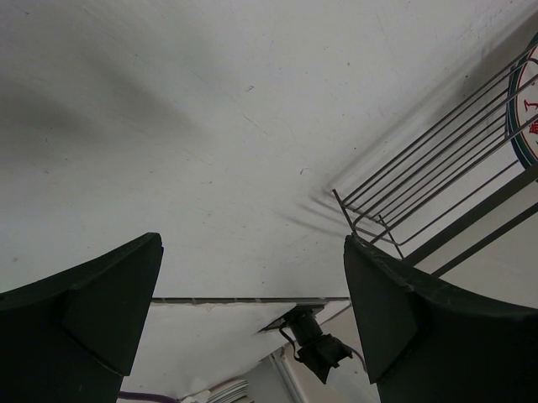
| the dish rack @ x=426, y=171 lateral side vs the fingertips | Right. |
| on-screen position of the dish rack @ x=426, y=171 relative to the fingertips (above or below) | Above. |
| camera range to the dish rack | 454 mm. |
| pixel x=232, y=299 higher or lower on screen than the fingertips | Lower. |
